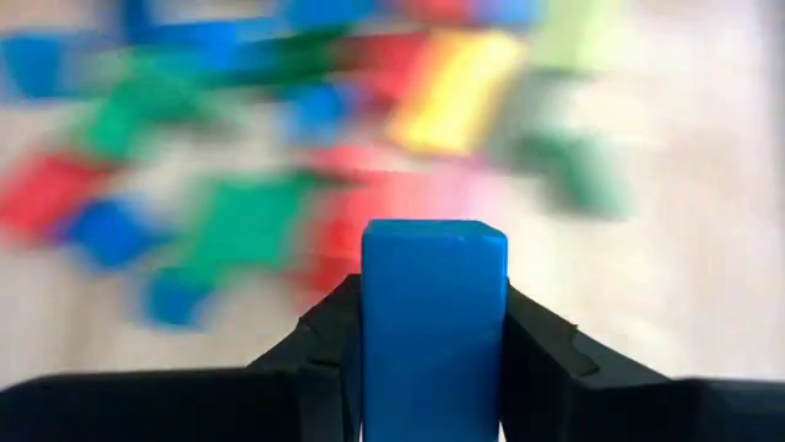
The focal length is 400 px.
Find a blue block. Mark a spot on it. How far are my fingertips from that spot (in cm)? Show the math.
Where the fingertips would meet: pixel (431, 290), depth ≈ 10.9 cm
Blue block: pixel (434, 262), depth ≈ 7.7 cm
Ahead = object depth − fingertip depth = 7.7 − 10.9 = -3.2 cm
Right of the fingertips ≈ -0.3 cm
Down from the fingertips ≈ -1.1 cm
Distance = √(ahead² + right² + down²) = √((-3.2)² + (-0.3)² + (-1.1)²) = 3.4 cm
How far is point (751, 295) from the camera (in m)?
0.337
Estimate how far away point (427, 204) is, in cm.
27.1
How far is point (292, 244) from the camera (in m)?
0.244
